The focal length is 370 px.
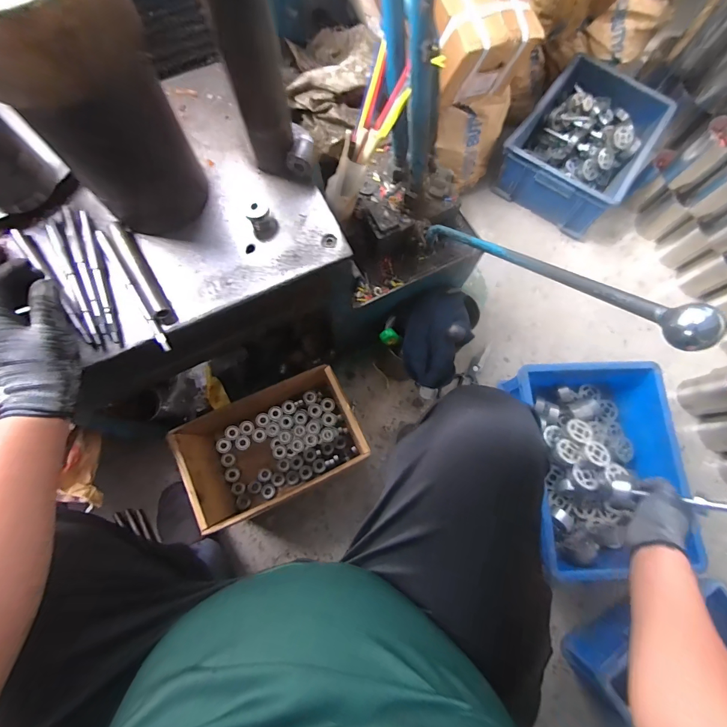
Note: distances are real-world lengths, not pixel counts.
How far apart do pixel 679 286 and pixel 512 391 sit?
0.60 metres

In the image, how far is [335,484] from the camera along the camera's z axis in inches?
32.87

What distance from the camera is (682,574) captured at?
1.539ft

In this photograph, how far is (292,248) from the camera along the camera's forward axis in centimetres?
49.3

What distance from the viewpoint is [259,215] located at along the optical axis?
0.47 meters

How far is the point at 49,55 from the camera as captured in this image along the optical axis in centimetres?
27.6

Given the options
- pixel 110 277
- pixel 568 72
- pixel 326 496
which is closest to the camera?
pixel 110 277

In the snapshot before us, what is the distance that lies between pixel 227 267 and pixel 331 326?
250 millimetres

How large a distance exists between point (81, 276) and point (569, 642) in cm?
105.1

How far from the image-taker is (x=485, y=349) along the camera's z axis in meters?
0.93

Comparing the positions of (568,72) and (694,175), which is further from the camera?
(568,72)

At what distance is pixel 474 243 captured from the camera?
1.518 feet

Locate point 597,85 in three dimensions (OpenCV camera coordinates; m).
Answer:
(0.629, -0.746, 1.003)

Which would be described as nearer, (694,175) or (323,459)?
(323,459)

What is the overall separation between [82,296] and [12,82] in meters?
0.22

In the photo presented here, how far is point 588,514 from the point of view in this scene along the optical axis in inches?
31.25

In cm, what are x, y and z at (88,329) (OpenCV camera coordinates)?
(-32.2, -4.0, 43.6)

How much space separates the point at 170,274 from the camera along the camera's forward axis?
476 mm

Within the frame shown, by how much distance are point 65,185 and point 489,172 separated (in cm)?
100.7

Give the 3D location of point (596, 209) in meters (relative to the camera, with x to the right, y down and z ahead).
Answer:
(0.579, -0.383, 0.928)

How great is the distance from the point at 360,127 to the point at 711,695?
0.75 metres

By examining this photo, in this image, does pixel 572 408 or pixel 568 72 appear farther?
pixel 568 72

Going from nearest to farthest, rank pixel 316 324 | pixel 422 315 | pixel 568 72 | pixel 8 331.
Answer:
pixel 8 331 < pixel 316 324 < pixel 422 315 < pixel 568 72
